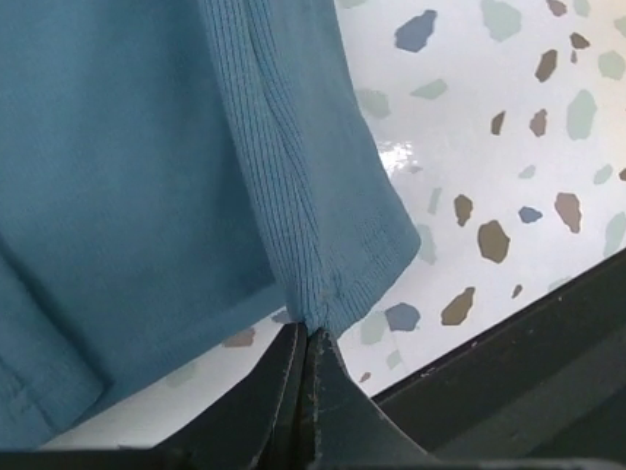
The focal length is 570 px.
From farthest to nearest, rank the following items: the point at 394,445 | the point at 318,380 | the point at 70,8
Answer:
the point at 70,8 → the point at 318,380 → the point at 394,445

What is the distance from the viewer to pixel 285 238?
0.576 feet

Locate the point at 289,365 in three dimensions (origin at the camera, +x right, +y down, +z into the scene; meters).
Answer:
(-0.005, 0.026, 0.113)

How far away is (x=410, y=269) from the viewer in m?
0.221

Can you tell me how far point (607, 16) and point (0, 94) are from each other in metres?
0.229

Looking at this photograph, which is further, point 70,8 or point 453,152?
point 453,152

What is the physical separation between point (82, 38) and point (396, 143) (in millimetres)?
109

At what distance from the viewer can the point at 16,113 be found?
17.1 centimetres

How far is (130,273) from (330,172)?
7.2 centimetres

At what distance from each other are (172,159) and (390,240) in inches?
3.04

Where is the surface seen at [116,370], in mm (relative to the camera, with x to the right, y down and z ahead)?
(-63, 43, 183)

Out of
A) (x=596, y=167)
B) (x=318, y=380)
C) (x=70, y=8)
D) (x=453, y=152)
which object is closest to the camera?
(x=318, y=380)

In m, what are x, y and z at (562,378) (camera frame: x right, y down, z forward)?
(0.114, 0.066, 0.252)

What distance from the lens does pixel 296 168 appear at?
0.171m

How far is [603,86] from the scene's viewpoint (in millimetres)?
238

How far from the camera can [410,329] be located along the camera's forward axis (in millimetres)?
225

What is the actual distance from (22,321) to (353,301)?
0.335 ft

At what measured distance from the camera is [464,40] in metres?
0.213

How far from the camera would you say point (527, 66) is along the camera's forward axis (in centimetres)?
22.4

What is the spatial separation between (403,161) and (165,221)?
0.088m

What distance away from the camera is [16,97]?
0.561 feet

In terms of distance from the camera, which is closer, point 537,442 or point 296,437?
point 296,437
